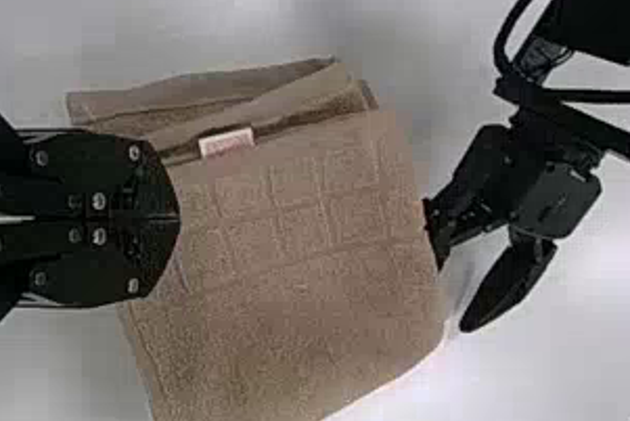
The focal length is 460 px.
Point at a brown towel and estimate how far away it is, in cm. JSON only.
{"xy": [291, 315], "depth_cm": 25.9}
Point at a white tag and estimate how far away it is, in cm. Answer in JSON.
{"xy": [233, 139], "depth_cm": 23.6}
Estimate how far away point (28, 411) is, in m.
0.226
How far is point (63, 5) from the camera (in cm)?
22.2
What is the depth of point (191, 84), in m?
0.247
